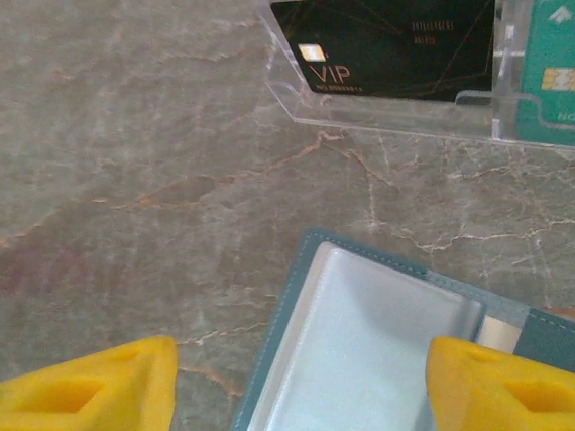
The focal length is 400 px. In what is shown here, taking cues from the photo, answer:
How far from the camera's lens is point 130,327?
233 millimetres

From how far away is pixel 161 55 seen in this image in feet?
0.892

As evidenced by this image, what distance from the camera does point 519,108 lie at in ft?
0.460

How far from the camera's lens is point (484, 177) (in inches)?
6.11

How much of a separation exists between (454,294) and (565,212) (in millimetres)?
50

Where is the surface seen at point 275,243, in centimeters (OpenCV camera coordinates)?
(-0.6, 1.4, 19.7)

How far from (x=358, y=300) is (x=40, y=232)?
0.250 m

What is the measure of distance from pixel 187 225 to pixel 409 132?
0.131m

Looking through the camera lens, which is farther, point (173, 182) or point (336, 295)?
point (173, 182)

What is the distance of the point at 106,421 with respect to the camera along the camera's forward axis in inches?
2.49

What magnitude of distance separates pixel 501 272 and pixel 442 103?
0.243 feet

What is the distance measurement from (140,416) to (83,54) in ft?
1.081

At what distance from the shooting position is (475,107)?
0.521 ft

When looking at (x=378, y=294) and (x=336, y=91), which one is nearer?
(x=378, y=294)

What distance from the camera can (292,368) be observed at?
0.570ft

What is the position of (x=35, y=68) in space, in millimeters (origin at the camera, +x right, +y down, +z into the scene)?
(-225, -132, 356)

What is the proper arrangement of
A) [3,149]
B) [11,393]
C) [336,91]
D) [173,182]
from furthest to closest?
[3,149] > [173,182] > [336,91] > [11,393]

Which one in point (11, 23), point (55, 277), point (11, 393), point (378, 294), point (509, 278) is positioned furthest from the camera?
point (11, 23)

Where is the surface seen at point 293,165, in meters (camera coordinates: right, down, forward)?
(0.003, -0.026, 0.201)

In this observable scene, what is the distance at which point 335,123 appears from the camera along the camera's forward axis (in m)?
0.193

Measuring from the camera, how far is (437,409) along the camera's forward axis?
0.285ft

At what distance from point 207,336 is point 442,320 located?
0.117m

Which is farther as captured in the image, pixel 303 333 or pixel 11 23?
pixel 11 23
